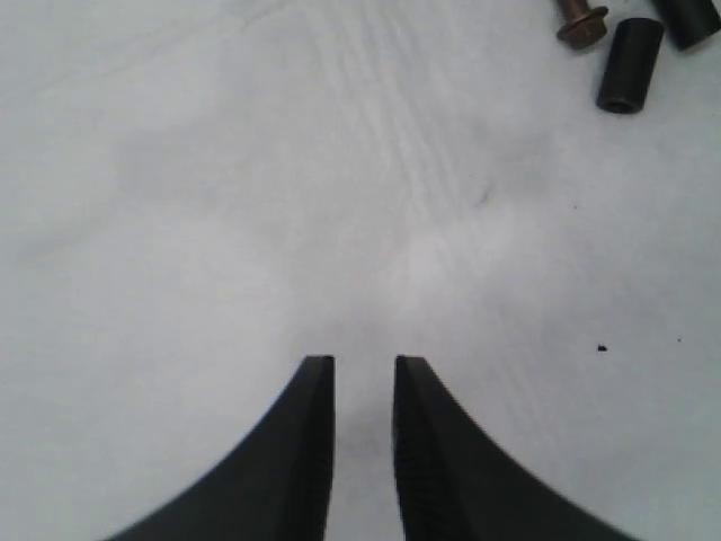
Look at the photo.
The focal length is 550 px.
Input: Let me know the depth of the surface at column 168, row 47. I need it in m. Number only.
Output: 0.230
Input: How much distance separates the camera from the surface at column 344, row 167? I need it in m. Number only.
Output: 0.234
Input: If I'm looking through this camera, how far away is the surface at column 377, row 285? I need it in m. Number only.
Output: 0.237
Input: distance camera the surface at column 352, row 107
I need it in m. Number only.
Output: 0.233
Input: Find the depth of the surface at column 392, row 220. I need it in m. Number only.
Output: 0.236
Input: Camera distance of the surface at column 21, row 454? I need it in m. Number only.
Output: 0.234
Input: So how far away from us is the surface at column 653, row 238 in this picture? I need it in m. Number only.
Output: 0.240
